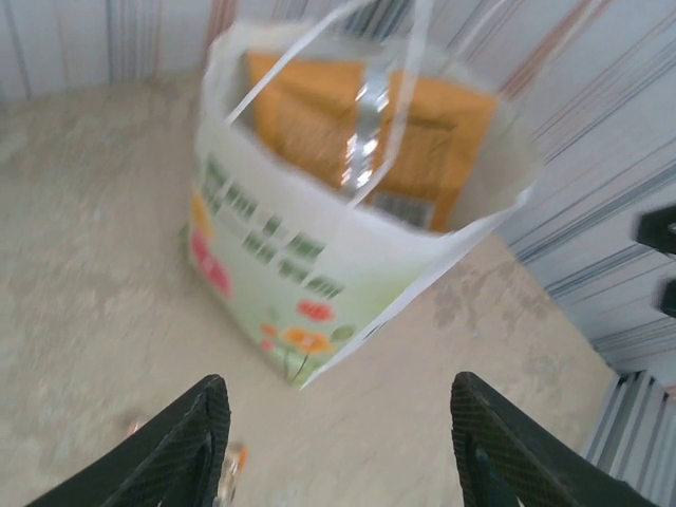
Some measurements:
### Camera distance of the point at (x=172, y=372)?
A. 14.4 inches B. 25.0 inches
A

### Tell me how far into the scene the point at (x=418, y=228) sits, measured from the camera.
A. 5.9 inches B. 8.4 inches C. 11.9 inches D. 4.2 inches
C

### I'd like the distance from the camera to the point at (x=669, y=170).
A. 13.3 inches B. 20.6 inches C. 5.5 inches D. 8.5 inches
B

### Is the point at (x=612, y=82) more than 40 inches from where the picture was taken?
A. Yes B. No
B

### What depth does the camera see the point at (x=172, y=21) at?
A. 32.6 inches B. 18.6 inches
B

